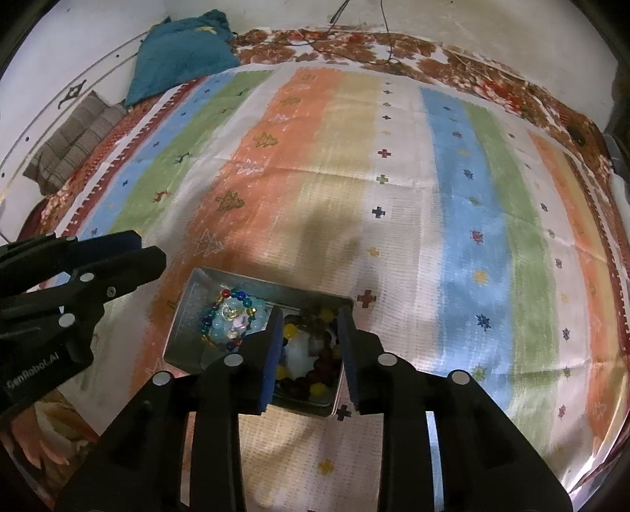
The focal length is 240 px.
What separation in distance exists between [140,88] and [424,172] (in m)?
0.83

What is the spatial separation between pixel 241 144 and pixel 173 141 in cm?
17.5

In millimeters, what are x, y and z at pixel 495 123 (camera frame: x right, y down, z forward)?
(444, -330, 400)

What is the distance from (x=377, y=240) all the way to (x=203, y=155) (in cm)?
30.8

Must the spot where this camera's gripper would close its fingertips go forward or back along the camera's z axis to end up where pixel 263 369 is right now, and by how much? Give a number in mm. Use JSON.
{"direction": "back", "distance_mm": 54}

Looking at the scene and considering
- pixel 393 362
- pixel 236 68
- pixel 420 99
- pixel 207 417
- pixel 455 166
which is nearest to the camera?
pixel 207 417

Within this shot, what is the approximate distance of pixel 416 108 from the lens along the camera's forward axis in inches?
15.67

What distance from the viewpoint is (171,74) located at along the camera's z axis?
1.600ft

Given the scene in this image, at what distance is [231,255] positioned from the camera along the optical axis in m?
0.26

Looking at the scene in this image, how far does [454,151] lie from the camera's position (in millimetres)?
337

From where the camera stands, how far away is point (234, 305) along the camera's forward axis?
0.761ft

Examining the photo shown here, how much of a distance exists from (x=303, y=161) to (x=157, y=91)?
62.9 cm

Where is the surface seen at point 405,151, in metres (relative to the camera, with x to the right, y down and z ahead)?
(0.142, -0.164, 0.333)

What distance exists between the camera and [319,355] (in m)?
0.21

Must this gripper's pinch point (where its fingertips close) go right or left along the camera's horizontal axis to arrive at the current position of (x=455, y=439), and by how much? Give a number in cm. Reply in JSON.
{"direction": "right", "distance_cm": 3.6}

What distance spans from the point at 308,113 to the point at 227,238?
283 mm

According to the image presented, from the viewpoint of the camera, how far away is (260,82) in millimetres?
468

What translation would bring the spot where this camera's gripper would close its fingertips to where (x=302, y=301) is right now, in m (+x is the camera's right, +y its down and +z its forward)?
(-0.011, 0.001, 0.073)

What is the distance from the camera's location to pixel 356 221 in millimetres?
281

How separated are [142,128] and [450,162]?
2.264 feet

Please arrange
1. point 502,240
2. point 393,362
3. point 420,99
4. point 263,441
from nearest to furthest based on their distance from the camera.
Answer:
1. point 393,362
2. point 263,441
3. point 502,240
4. point 420,99

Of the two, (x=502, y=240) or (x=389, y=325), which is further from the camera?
(x=502, y=240)

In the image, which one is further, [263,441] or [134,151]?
[134,151]

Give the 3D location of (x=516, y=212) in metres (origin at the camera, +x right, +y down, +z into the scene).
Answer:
(0.319, -0.072, 0.280)

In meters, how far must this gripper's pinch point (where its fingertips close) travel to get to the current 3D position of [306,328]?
0.09

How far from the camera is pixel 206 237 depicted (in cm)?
27.1

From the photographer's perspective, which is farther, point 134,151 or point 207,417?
point 134,151
